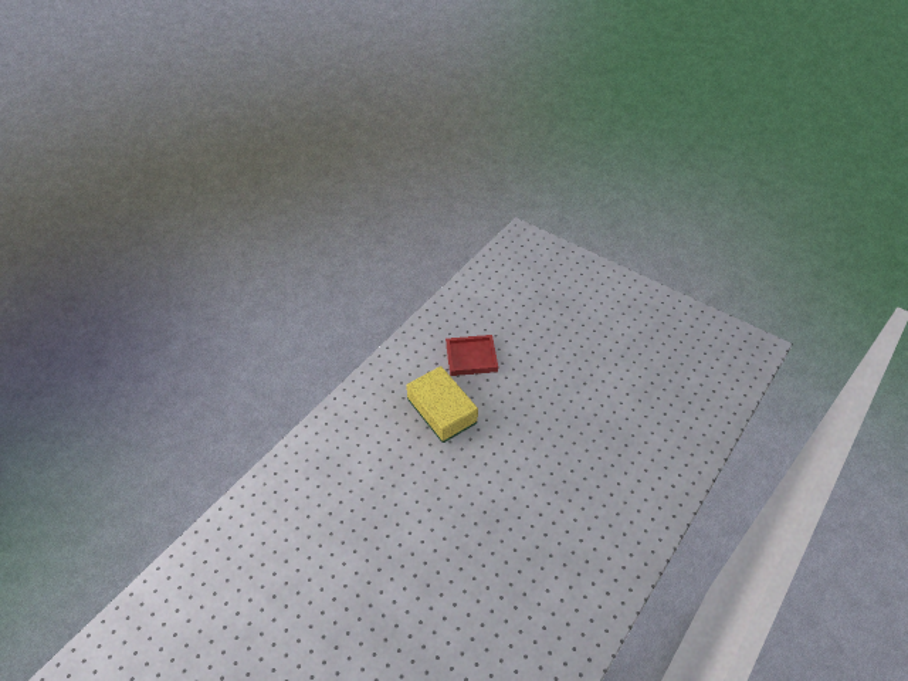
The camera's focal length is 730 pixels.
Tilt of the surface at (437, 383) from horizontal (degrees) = 0
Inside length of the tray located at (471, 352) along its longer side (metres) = 0.069
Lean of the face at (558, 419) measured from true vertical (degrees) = 90
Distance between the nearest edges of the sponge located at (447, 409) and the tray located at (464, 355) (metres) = 0.017
